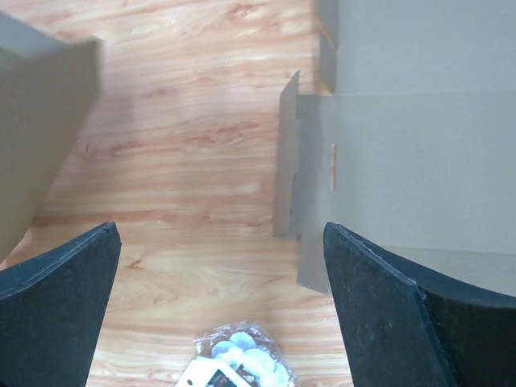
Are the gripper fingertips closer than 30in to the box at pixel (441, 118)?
Yes.
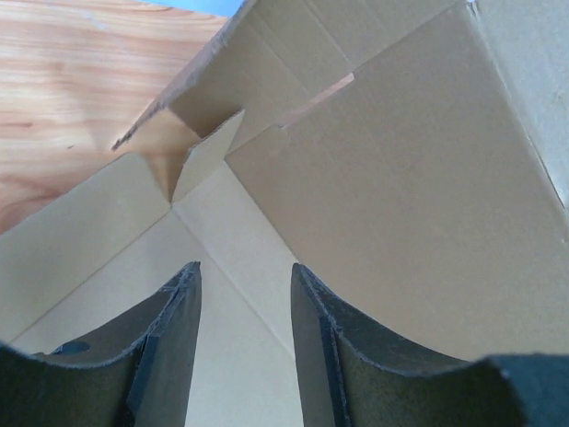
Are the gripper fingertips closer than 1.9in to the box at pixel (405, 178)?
No.
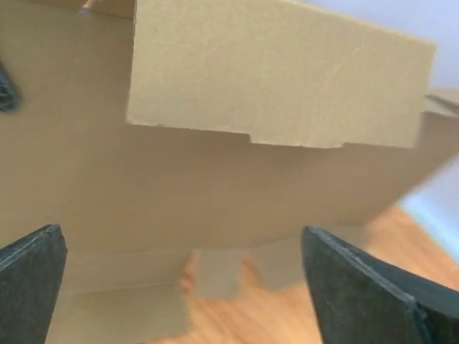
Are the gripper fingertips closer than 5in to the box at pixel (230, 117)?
Yes.
